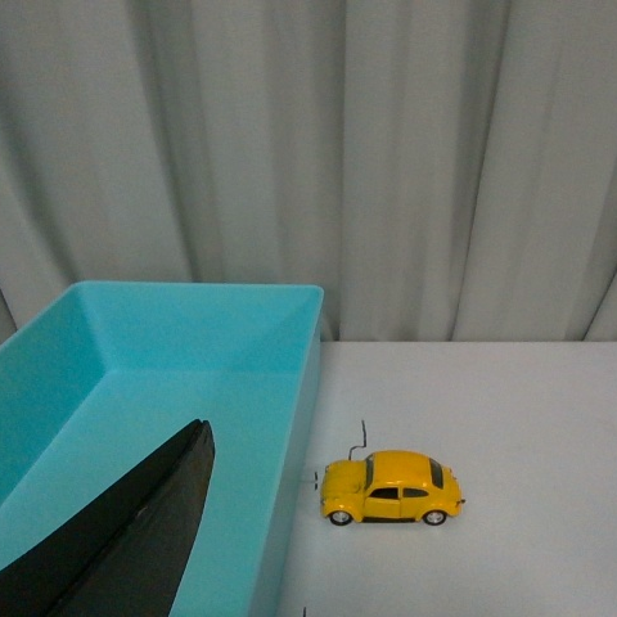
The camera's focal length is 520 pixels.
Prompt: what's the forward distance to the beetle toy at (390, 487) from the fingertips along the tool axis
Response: About 0.176 m.

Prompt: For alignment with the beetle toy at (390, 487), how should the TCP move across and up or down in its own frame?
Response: 0.009 m to the right, then 0.217 m down.

